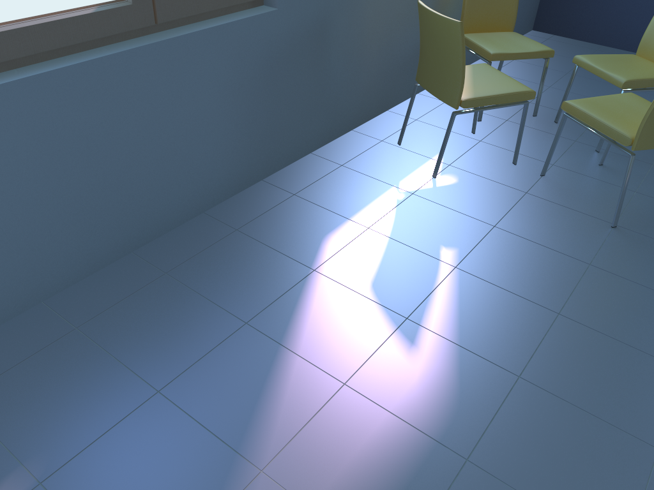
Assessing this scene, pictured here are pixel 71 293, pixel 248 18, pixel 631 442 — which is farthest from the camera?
pixel 248 18

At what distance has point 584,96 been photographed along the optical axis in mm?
3559

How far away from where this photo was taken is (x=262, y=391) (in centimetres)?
160

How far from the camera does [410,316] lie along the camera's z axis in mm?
1875

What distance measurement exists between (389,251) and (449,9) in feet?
6.35

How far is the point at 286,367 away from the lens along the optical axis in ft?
5.50

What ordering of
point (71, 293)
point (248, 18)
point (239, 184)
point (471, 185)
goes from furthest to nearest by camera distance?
point (471, 185) → point (239, 184) → point (248, 18) → point (71, 293)

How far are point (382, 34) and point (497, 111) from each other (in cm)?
88

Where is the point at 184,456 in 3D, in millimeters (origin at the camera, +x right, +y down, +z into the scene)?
(-358, 533, 1425)

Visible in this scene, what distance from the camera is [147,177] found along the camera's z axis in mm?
2001

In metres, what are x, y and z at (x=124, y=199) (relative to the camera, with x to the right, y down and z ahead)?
(-0.70, -0.16, 1.96)

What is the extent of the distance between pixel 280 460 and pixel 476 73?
2038mm

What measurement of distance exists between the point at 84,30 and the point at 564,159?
226 cm

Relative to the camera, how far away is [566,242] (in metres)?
2.26

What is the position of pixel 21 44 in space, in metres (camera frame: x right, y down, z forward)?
(-0.83, -0.54, 1.53)

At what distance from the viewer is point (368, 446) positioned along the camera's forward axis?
4.83ft

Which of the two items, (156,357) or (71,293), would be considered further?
(71,293)

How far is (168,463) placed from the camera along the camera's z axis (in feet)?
4.62

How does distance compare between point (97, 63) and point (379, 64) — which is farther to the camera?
point (379, 64)

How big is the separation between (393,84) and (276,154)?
3.28 feet

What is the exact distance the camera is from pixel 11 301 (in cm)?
176

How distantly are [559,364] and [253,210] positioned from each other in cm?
129
